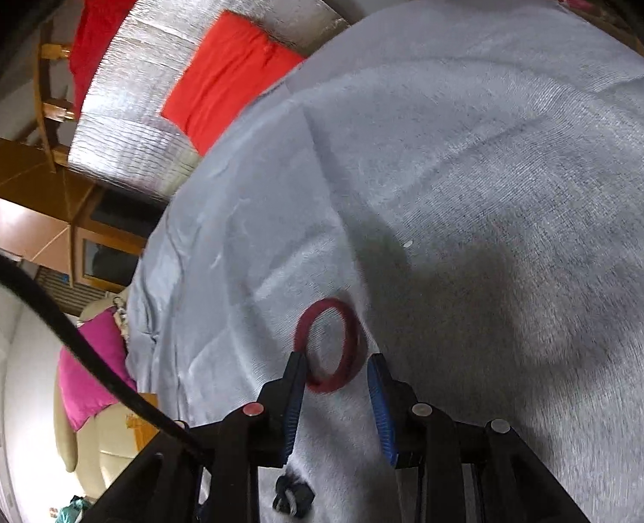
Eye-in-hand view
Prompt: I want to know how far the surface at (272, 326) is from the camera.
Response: 195 millimeters.

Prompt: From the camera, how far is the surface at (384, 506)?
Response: 86 millimeters.

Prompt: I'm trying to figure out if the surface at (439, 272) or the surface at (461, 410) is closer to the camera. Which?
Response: The surface at (461, 410).

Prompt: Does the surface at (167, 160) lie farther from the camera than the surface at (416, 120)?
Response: Yep.

